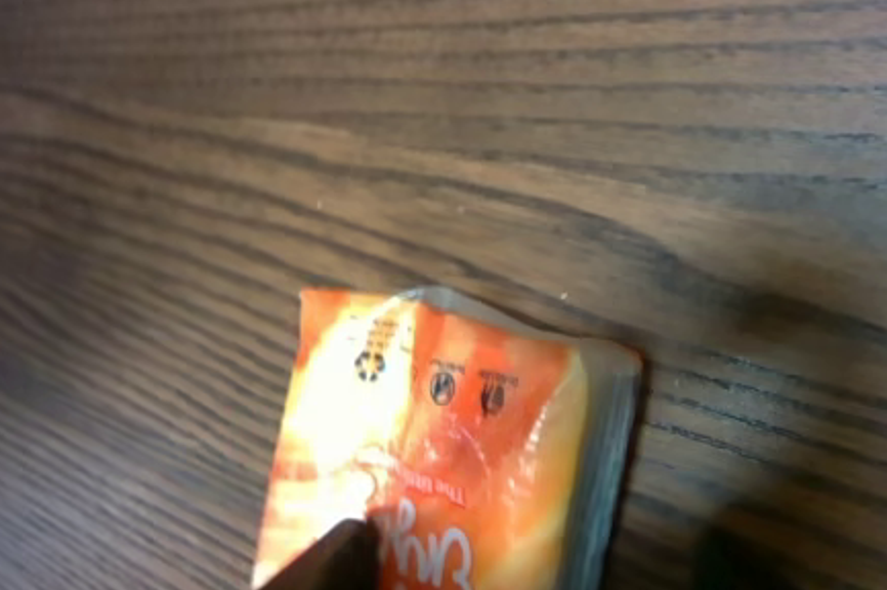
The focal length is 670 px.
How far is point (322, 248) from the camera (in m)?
0.135
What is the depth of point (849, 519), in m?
0.095
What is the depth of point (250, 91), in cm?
14.5
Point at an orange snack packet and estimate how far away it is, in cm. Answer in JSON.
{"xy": [457, 418], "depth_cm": 9.1}
